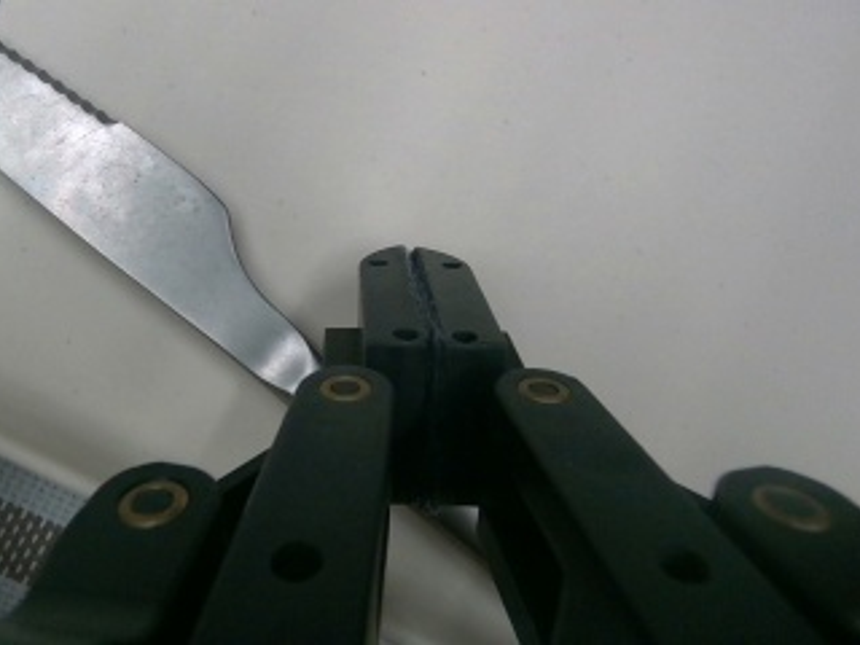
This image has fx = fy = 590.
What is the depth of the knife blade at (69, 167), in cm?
10.5
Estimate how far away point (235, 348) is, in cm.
10.5
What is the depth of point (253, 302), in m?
0.106
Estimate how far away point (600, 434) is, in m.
0.066
